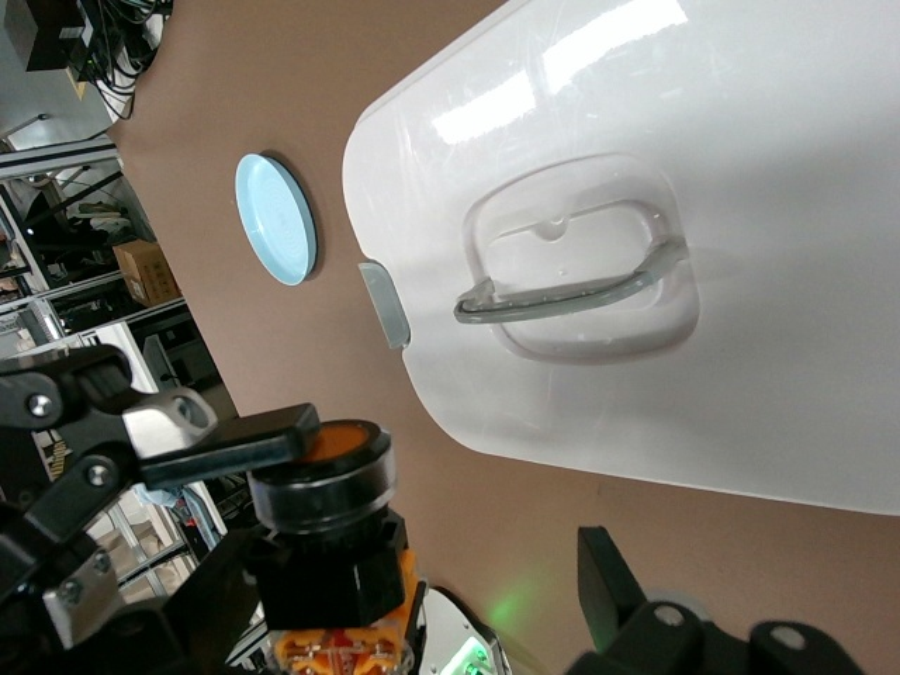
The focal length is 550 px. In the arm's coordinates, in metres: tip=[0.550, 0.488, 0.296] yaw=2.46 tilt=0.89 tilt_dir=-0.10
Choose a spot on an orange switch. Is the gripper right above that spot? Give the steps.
Orange switch: at (332, 523)
Going straight down, the gripper lands at: (417, 537)
Offset right in the picture ≈ -0.011 m
Offset up in the picture ≈ 0.015 m
Picture right, in the arm's axes = (cos(yaw), sin(yaw)) = (cos(2.46), sin(2.46)) = (-0.777, 0.630)
Picture up, in the arm's axes = (-sin(yaw), cos(yaw)) = (-0.630, -0.777)
Move = offset right · picture right + offset up · picture up = -0.011 · (-0.777, 0.630) + 0.015 · (-0.630, -0.777) = (-0.001, -0.019) m
Goal = tip + move = (0.550, 0.488) + (-0.001, -0.019) = (0.549, 0.469) m
Length of the move = √((-0.001)² + (-0.019)²) = 0.019 m
Lined up (within 0.02 m)? 0.019 < 0.02, so yes
